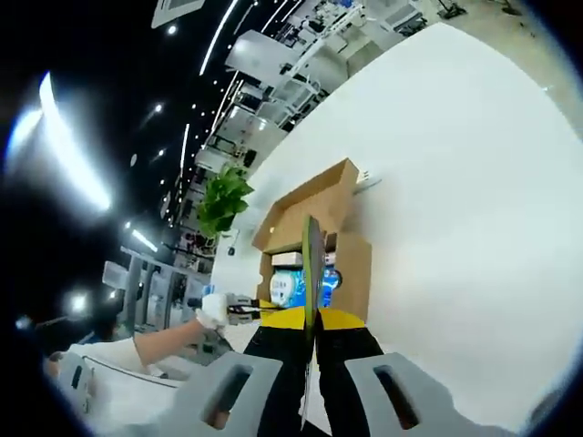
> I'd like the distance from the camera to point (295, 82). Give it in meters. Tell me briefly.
The camera is separated from point (295, 82) by 2.213 meters.
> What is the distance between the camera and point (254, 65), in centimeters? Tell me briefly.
Relative to the camera, point (254, 65) sits at a depth of 379.4 centimeters.
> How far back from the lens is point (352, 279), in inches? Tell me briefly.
Seen from the camera, point (352, 279) lies at a depth of 11.8 inches.
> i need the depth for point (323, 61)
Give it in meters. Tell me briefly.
The z-distance from the camera to point (323, 61) is 2.165 meters.
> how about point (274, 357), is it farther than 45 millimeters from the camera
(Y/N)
Y
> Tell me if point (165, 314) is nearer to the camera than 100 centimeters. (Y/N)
N
